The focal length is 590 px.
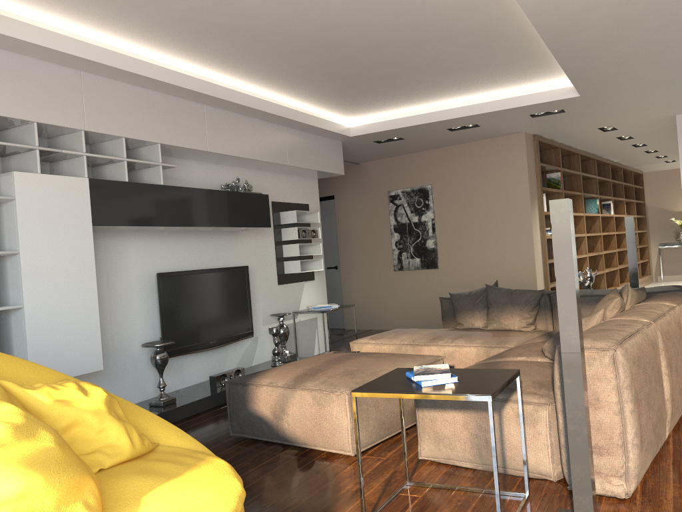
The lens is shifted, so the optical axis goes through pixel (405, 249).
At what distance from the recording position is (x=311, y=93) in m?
5.54

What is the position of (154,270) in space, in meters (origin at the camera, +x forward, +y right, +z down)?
(4.83, -2.07, 0.17)

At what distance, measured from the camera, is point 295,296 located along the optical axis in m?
6.58

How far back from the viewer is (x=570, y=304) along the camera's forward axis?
7.21ft

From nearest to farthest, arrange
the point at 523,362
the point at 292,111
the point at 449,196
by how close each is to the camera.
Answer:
the point at 523,362, the point at 292,111, the point at 449,196

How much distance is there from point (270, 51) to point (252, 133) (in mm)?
1282

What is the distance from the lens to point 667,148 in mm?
9772

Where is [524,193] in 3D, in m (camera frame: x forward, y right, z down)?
(7.38, 1.50, -0.72)

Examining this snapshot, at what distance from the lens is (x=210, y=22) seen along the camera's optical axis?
148 inches

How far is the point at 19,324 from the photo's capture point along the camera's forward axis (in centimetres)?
349

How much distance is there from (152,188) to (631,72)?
4.03 metres

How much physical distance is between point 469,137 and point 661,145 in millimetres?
3801

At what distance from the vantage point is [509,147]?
7.47 metres

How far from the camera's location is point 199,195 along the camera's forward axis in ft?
15.8

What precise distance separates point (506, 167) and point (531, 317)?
10.5 feet

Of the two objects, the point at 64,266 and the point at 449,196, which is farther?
the point at 449,196

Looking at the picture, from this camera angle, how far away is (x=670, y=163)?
39.1 ft

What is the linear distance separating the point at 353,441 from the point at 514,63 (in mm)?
3531

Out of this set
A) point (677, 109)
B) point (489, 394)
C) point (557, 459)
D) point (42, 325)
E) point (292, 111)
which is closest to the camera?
point (489, 394)

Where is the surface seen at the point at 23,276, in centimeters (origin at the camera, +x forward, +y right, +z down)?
(347, -226, 15)

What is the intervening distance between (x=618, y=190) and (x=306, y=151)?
7366 millimetres

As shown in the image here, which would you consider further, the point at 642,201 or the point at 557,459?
the point at 642,201

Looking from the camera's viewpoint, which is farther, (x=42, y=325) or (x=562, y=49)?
(x=562, y=49)
